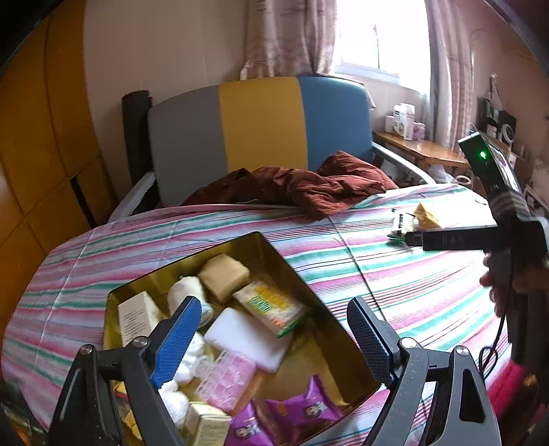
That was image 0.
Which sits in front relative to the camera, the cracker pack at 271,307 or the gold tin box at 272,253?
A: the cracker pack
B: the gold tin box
A: the cracker pack
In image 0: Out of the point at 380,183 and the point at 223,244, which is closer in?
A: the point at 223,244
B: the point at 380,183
A: the point at 223,244
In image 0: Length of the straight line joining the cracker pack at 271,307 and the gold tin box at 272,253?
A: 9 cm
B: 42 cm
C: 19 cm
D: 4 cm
A: 9 cm
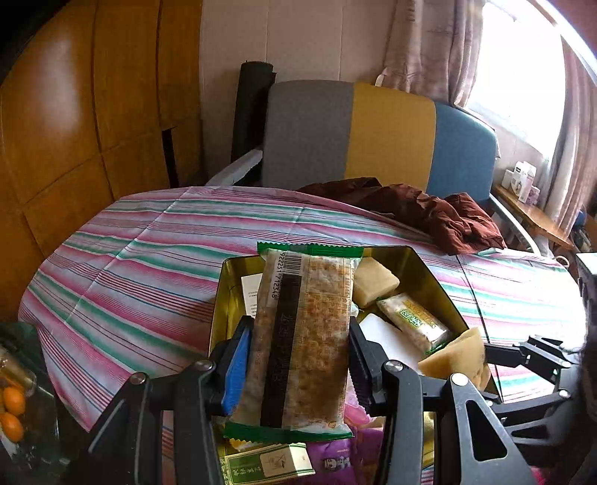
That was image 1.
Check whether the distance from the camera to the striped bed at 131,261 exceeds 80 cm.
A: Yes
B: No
B: No
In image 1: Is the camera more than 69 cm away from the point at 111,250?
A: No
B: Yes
A: No
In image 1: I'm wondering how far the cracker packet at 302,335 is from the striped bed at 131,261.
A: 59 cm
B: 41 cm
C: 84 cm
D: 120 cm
B: 41 cm
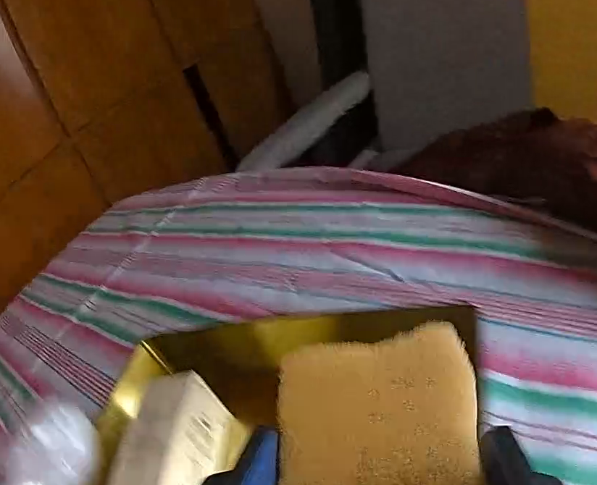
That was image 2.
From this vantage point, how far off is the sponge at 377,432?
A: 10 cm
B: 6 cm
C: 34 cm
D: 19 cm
A: 10 cm
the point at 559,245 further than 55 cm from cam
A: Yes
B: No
B: No
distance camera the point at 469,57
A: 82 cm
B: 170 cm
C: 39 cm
A: 82 cm
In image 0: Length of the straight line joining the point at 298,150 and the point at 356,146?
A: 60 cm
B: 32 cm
B: 32 cm
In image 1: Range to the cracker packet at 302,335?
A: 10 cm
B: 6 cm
A: 10 cm
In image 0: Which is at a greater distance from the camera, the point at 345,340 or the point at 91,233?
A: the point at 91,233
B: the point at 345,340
A: the point at 91,233
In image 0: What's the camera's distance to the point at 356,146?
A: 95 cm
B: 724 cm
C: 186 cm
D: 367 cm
A: 95 cm
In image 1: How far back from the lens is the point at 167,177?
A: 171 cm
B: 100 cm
B: 100 cm
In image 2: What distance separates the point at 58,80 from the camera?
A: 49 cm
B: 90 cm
B: 90 cm
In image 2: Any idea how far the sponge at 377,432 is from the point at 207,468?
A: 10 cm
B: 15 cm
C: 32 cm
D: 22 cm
D: 22 cm
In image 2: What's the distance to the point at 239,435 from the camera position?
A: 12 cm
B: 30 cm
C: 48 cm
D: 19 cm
B: 30 cm
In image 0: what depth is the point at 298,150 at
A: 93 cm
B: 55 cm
A: 93 cm
